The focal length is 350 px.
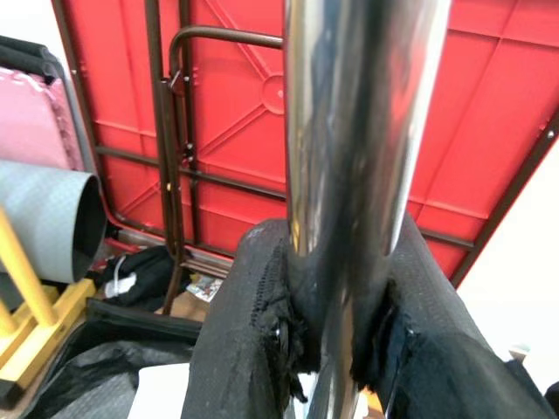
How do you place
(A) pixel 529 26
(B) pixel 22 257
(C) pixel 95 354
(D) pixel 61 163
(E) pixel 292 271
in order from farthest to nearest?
(D) pixel 61 163
(B) pixel 22 257
(C) pixel 95 354
(A) pixel 529 26
(E) pixel 292 271

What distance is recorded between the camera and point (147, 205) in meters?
0.867

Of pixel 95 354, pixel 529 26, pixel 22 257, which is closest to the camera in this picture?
pixel 529 26

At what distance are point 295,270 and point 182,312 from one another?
3.203 ft

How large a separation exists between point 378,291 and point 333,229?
0.014m

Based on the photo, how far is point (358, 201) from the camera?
0.196 feet

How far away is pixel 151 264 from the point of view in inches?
37.88

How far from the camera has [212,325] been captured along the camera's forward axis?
0.202 feet

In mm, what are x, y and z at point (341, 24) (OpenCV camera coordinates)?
(8, -25, 48)

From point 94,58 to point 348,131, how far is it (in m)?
0.775

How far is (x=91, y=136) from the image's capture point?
780mm

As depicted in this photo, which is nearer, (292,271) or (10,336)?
(292,271)

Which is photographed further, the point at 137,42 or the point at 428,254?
the point at 137,42

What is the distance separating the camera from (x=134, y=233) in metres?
1.054

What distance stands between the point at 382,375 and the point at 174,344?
0.594 m

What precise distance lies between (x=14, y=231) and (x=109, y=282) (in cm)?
28.9

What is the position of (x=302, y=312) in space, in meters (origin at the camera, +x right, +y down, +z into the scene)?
(0.004, 0.019, 0.063)

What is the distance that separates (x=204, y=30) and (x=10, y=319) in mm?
773

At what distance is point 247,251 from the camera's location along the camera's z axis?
73 mm

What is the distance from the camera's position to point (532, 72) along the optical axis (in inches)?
19.20

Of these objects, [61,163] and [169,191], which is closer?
[169,191]

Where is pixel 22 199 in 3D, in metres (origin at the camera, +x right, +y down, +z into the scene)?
(-0.536, -0.013, 0.732)

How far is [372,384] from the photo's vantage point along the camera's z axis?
2.69 inches
